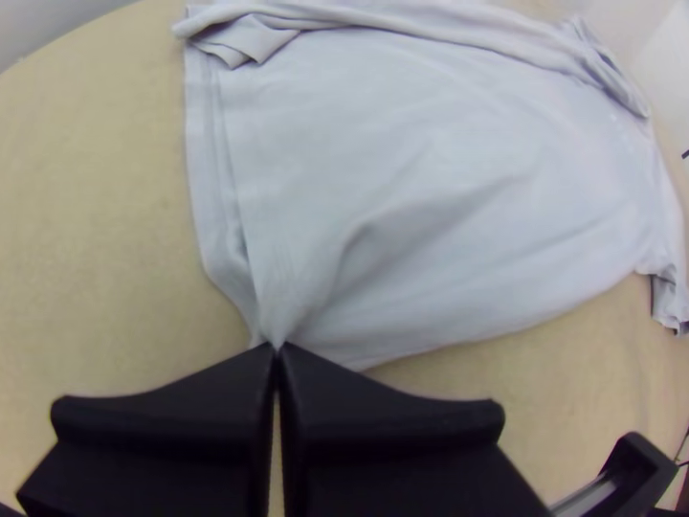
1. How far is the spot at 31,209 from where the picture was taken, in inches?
~5.5 in
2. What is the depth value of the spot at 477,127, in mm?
~216 mm
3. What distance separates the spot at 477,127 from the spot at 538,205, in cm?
~7.0 cm
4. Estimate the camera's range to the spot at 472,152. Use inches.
~7.9 in
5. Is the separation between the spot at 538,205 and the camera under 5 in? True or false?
false
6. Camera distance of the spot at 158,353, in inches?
~5.5 in
